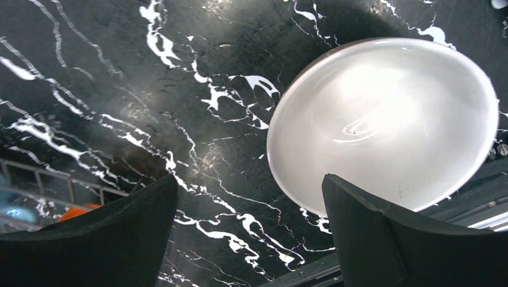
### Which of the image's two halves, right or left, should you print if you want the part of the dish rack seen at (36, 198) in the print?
Left

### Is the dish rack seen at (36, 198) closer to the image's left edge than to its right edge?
Yes

